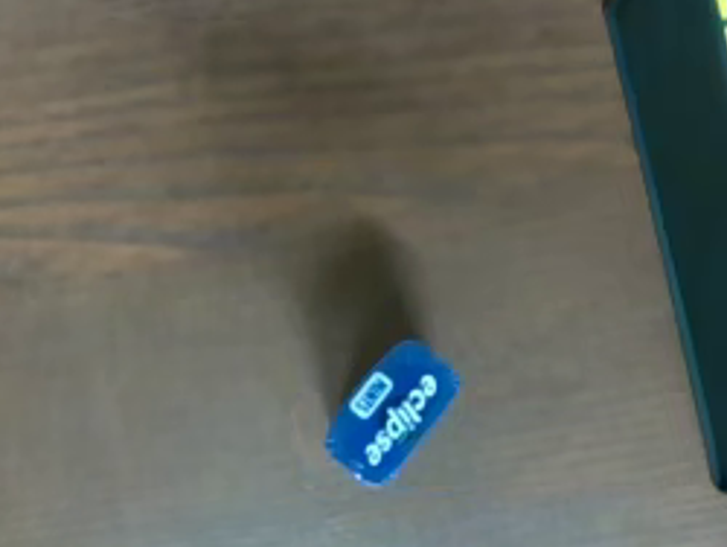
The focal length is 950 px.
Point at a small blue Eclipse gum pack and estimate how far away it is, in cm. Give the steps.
Location: (396, 405)
Edge pixels: (347, 465), (436, 358)
Size in pixels = √((436 − 347)² + (465 − 358)²) = 139 px
True size ≈ 3.8 cm
Distance = focal length × true size / size in pixels = 950 × 3.8 / 139 = 26.0 cm
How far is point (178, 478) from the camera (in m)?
0.334
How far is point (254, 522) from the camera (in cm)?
32.9
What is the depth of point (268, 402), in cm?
33.7
